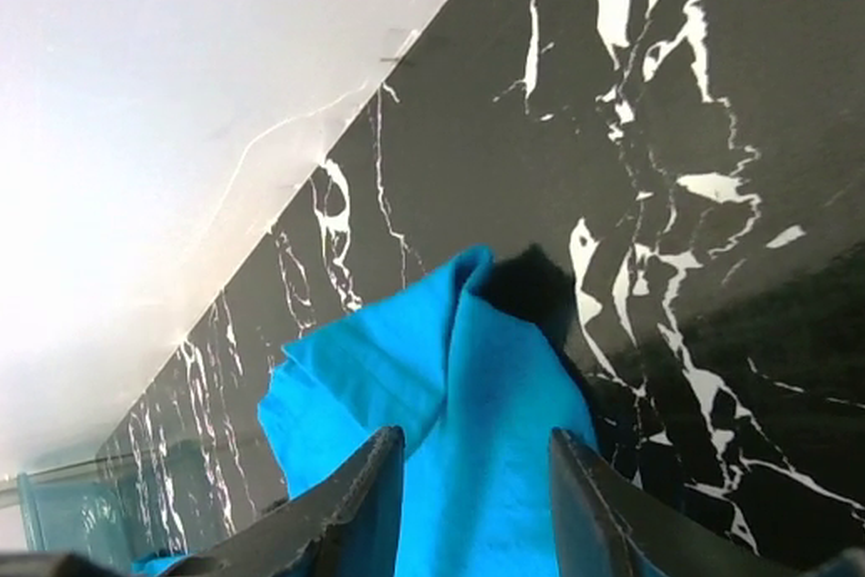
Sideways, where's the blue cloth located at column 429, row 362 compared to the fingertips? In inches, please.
0.5 inches left
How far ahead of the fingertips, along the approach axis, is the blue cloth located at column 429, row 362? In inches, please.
1.1 inches
